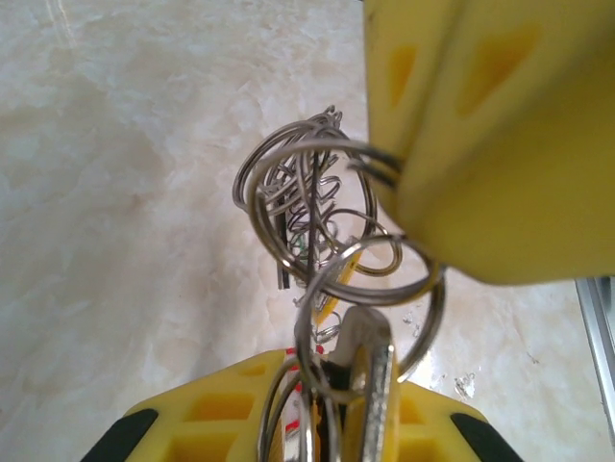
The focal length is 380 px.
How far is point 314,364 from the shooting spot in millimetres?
80

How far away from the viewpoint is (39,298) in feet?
0.770

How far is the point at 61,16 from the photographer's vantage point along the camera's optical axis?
1.232ft

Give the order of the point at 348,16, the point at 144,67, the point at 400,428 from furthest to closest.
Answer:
1. the point at 348,16
2. the point at 144,67
3. the point at 400,428

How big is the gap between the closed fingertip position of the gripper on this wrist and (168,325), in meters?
0.170

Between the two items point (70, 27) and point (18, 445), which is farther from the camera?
point (70, 27)

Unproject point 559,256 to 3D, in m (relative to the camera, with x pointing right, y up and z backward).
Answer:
(0.021, -0.002, -0.030)

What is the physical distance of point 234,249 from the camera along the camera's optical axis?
0.903 ft

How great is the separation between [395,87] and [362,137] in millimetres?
335

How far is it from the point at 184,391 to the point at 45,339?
0.204 metres

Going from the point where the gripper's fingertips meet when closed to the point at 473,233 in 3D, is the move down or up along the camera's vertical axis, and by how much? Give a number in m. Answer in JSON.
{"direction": "up", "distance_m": 0.034}

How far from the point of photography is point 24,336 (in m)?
0.222

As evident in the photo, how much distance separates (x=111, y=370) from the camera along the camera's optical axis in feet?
0.726

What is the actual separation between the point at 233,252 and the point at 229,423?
21.7 centimetres

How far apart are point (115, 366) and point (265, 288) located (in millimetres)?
103

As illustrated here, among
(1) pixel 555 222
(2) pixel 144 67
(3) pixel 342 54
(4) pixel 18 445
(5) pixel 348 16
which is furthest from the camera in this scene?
(5) pixel 348 16

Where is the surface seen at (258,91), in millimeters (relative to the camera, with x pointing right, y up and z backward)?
(-41, 138, -367)

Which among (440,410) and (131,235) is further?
(131,235)

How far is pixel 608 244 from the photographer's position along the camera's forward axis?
0.029m

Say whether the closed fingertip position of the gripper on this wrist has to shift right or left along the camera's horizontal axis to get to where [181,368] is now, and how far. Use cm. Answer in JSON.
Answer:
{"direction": "left", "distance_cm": 7.4}

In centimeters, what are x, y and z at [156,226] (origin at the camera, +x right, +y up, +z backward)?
(-10.5, 0.5, -27.4)

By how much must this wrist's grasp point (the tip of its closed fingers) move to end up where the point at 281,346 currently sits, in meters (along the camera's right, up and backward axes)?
(-0.014, -0.039, -0.151)

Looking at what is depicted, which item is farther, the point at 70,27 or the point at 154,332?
the point at 70,27

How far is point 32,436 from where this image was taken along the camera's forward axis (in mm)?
198

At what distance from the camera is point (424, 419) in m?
0.062

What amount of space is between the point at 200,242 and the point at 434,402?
0.230 meters

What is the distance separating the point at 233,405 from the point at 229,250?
20.7 cm
